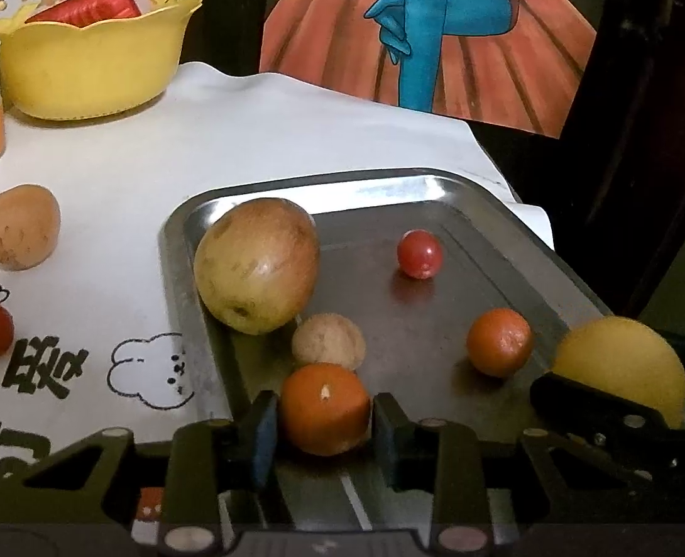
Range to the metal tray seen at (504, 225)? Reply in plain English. From the viewpoint of this photo, the metal tray seen at (504, 225) is 27.7 cm away.
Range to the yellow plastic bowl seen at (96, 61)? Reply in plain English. From the viewpoint of this photo, the yellow plastic bowl seen at (96, 61) is 29.5 cm away.
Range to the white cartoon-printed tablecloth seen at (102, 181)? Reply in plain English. From the viewpoint of this photo, the white cartoon-printed tablecloth seen at (102, 181) is 28.2 cm away.
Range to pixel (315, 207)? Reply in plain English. From the viewpoint of this photo, pixel (315, 207) is 27.7 cm away.
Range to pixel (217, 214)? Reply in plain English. From the viewpoint of this photo, pixel (217, 214) is 25.5 cm away.
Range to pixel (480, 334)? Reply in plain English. From the viewpoint of this photo, pixel (480, 334) is 19.1 cm away.
